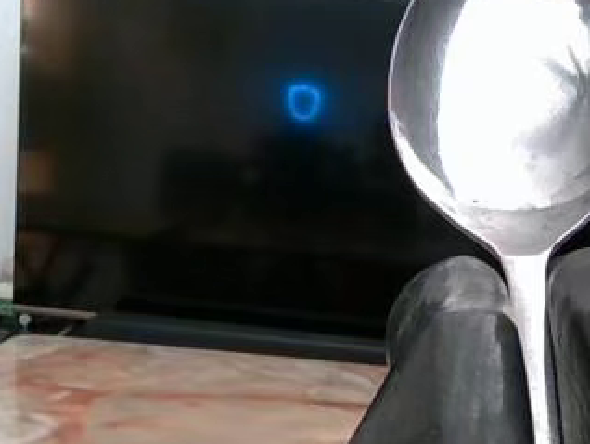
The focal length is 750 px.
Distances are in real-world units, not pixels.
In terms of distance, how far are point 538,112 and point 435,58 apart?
0.062 feet

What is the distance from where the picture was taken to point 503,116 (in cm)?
11.4

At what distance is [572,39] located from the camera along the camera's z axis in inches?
4.50

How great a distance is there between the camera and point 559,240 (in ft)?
0.342

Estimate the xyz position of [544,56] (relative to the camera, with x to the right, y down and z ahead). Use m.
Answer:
(0.039, -0.026, 0.114)

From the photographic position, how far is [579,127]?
11.0 cm

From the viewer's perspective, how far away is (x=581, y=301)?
0.264ft

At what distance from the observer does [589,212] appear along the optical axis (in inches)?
4.17

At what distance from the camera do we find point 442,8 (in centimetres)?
12.0

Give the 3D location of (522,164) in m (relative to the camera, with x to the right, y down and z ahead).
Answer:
(0.035, -0.009, 0.111)

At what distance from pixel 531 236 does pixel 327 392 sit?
0.728 m

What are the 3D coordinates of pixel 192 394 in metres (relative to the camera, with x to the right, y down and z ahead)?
(-0.105, 0.179, 0.785)

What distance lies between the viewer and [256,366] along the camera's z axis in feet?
2.885

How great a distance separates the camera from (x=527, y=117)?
11.2 centimetres

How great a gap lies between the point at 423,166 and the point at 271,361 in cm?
79.9
